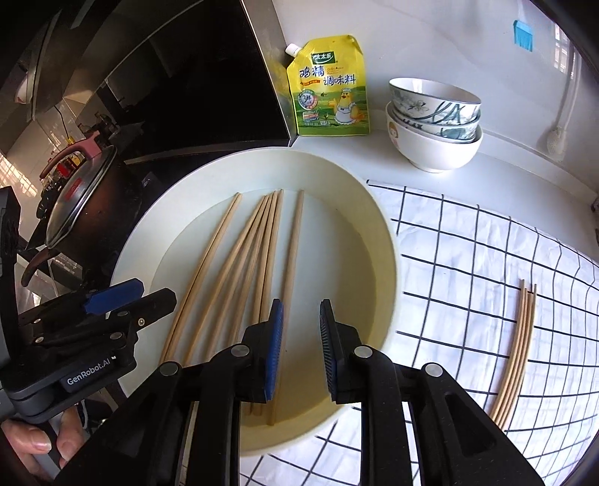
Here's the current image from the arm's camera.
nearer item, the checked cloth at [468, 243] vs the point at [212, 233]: The checked cloth at [468, 243]
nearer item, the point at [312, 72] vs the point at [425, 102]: The point at [425, 102]
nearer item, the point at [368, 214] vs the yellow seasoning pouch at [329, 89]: The point at [368, 214]
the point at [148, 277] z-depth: 24.4 centimeters
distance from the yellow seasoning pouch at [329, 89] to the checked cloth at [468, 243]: 29.4 centimeters
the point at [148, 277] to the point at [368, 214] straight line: 26.2 centimeters
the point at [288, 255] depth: 22.3 centimeters
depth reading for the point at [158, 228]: 24.9 centimeters
